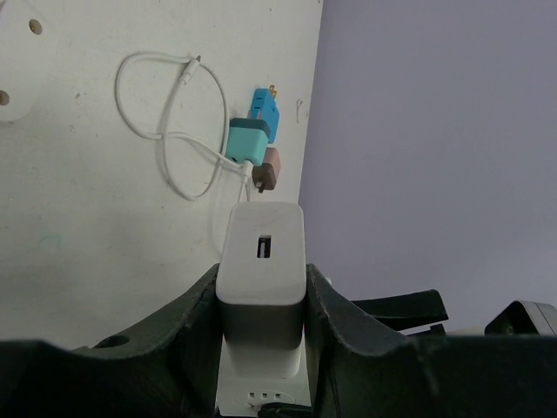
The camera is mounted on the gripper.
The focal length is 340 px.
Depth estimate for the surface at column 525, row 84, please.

Roughly 26.3 inches

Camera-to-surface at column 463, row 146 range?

Roughly 27.4 inches

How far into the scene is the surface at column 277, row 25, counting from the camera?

Roughly 18.6 inches

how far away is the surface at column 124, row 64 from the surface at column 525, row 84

Roughly 29.7 inches

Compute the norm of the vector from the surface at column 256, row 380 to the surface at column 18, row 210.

Roughly 5.6 inches

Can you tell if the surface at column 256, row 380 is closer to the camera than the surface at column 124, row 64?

Yes

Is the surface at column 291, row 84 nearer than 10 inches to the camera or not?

No

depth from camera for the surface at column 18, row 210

Roughly 6.5 inches

